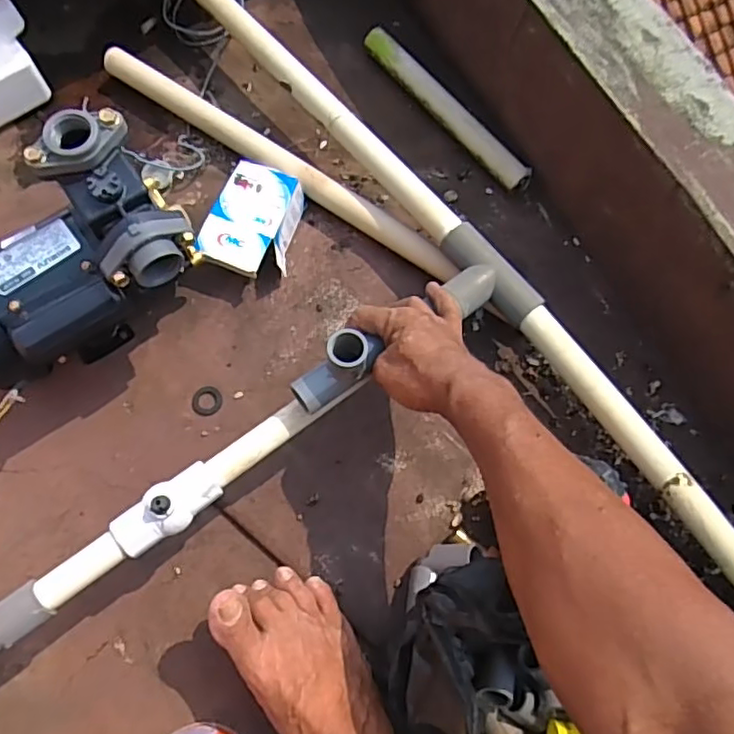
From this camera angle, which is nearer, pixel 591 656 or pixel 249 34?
pixel 591 656

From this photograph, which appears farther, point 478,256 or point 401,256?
point 401,256

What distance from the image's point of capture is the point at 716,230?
0.513 metres

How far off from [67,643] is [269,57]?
2.119ft

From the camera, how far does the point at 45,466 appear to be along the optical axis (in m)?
0.623

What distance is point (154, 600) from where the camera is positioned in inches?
22.92

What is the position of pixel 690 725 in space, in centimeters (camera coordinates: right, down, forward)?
(14.2, 15.7, 26.7)

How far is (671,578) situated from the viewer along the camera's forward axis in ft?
1.012

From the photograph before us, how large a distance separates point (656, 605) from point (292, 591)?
30.7 cm

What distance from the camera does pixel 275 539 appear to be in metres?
0.597

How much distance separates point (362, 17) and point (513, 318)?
48.3 centimetres

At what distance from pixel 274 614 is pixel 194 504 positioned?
0.366ft

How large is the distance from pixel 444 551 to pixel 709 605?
28.4cm

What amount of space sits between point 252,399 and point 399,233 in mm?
242

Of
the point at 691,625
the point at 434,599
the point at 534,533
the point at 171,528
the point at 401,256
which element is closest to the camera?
the point at 691,625

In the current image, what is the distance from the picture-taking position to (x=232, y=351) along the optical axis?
0.659 m

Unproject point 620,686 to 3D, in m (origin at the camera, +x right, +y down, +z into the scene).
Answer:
(0.121, 0.153, 0.292)

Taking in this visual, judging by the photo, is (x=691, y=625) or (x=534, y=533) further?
(x=534, y=533)

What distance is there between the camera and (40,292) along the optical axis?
21.49 inches

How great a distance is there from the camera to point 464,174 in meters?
0.736

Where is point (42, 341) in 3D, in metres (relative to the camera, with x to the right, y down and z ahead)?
(-0.283, -0.022, 0.532)

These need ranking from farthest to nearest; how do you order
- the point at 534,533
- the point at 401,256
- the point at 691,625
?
the point at 401,256 → the point at 534,533 → the point at 691,625

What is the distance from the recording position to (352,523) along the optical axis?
60.5cm
